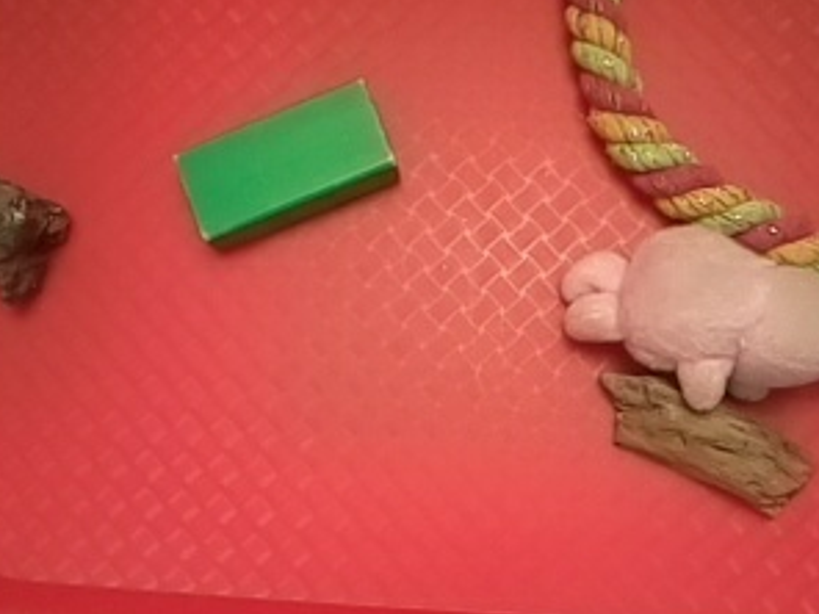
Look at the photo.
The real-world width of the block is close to 0.03 m.
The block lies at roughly 0.29 m from the camera.
